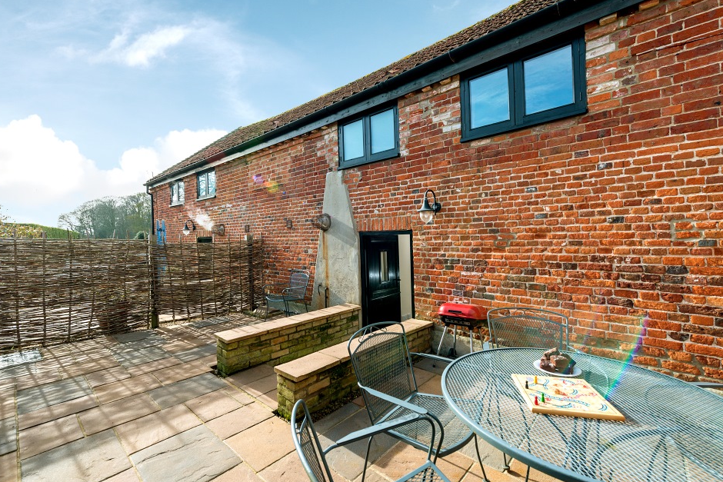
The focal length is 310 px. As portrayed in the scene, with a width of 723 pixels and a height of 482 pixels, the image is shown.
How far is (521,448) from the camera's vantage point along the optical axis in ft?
4.35

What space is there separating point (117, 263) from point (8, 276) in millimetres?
1338

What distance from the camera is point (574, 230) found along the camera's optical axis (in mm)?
3446

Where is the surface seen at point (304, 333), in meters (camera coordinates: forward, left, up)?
(4.74, 0.84, -1.38)

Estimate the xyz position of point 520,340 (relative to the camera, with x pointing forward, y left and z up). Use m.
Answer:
(3.52, -1.82, -1.13)

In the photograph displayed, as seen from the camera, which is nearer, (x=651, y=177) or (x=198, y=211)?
(x=651, y=177)

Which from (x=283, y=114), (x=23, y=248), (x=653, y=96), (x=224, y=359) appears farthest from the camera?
(x=283, y=114)

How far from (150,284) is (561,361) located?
708 centimetres

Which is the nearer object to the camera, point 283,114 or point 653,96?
point 653,96

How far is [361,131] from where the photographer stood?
5.77 metres

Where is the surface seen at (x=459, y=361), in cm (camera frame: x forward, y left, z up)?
(227, -72, -88)

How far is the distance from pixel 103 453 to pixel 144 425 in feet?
1.31

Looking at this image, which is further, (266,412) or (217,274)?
(217,274)

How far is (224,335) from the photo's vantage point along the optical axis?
4.19 meters

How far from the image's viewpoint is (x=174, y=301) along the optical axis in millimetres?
6702

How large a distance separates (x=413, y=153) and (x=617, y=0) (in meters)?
2.78

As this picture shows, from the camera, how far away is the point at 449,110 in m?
4.44

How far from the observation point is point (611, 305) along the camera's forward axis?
323 cm

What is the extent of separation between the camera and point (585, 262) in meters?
3.39

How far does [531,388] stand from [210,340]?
17.5 feet

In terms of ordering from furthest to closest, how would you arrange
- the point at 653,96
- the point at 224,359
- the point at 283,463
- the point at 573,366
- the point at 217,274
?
the point at 217,274 > the point at 224,359 > the point at 653,96 > the point at 283,463 > the point at 573,366

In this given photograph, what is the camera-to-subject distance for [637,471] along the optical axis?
3.98 feet

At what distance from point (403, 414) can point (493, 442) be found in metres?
1.00
